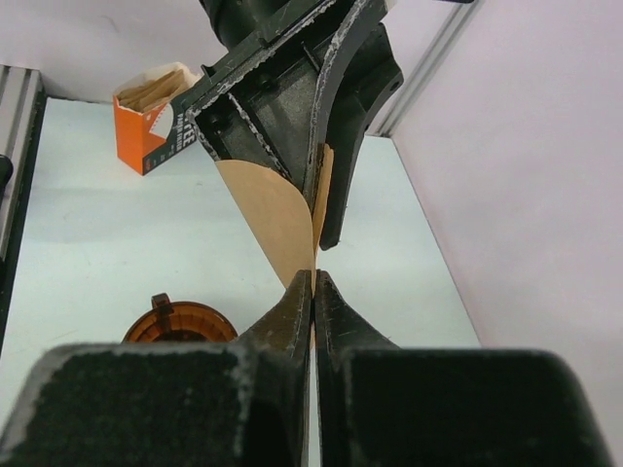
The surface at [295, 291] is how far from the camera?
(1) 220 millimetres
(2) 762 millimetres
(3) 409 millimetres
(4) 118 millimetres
4
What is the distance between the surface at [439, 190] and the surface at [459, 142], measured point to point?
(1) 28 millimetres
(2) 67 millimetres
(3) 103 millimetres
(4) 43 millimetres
3
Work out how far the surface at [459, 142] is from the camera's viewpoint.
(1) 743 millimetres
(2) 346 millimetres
1
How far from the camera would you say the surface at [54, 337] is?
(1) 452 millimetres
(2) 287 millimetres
1
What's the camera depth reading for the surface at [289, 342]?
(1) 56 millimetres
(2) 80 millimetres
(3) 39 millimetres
2
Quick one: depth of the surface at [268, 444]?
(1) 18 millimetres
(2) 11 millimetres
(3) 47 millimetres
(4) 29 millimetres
3
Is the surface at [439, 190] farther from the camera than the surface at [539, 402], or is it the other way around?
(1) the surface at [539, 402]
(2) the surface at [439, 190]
2
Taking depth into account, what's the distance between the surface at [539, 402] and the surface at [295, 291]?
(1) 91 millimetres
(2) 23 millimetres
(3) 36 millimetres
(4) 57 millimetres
1
